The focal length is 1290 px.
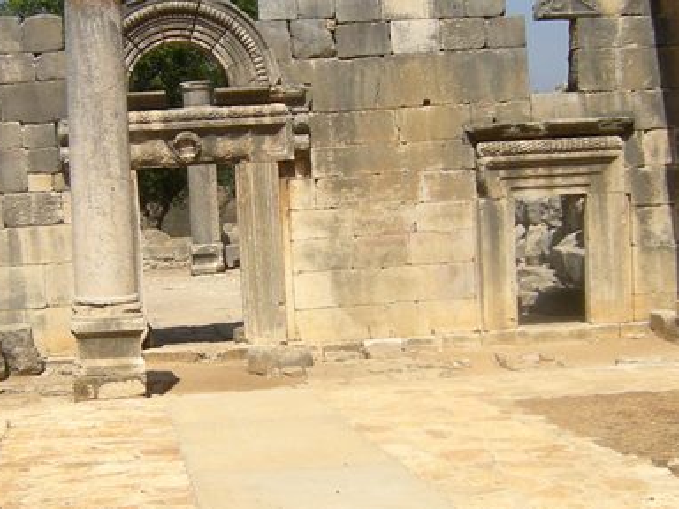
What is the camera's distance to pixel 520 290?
20097 millimetres

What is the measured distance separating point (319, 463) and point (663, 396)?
369cm

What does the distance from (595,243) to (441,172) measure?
206 cm

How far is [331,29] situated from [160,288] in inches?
506

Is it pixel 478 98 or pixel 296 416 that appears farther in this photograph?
pixel 478 98

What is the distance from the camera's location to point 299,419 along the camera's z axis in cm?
1101

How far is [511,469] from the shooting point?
28.9 ft

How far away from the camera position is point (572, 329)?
15.3 m

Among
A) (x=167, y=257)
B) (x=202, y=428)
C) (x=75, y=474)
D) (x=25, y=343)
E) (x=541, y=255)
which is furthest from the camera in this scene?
(x=167, y=257)

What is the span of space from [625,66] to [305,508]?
354 inches

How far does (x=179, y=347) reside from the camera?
16.2 m

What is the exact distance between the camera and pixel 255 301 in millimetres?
14543

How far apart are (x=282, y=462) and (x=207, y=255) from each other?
20261 mm

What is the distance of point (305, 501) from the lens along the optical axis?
26.8 ft

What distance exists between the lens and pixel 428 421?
1063 cm

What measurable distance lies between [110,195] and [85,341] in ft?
4.81

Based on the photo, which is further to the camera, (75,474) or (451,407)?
(451,407)

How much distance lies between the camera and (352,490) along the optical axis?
8.36 metres

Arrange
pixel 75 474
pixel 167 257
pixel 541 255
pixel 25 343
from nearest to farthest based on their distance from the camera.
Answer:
pixel 75 474, pixel 25 343, pixel 541 255, pixel 167 257

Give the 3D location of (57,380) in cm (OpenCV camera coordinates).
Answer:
(-306, 137, 1394)

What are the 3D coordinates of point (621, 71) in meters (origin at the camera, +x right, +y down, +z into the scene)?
(3.31, -2.16, 15.32)

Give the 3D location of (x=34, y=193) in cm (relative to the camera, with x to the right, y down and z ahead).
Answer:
(-348, -69, 1452)

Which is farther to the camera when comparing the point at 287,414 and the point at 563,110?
the point at 563,110
